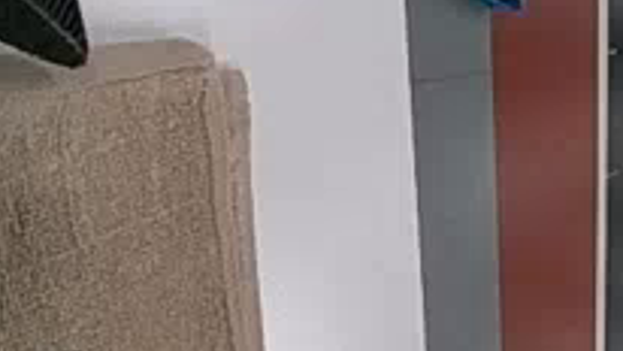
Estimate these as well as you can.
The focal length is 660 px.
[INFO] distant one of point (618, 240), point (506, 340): point (618, 240)
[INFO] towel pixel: (134, 258)
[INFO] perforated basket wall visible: NO
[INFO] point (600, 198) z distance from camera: 276 centimetres
